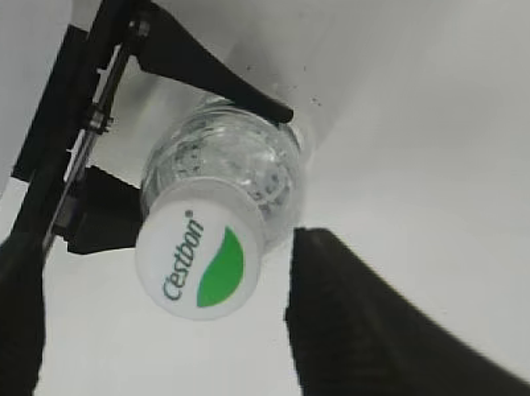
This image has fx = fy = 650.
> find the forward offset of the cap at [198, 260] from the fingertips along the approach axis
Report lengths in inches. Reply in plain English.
The along-axis distance from the fingertips to the cap at [198, 260] works out to 1.3 inches.
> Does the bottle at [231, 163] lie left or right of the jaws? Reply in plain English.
The side of the gripper that the bottle at [231, 163] is on is the right.
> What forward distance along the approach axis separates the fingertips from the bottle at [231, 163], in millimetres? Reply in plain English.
The approach-axis offset between the TCP and the bottle at [231, 163] is 97 millimetres.
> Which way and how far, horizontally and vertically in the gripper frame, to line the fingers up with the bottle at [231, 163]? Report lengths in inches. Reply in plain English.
In the gripper frame, pointing the fingers straight at the bottle at [231, 163] calls for a shift of 0.9 inches right and 0.9 inches down.
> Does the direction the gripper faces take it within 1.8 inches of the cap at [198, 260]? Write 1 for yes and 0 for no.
1
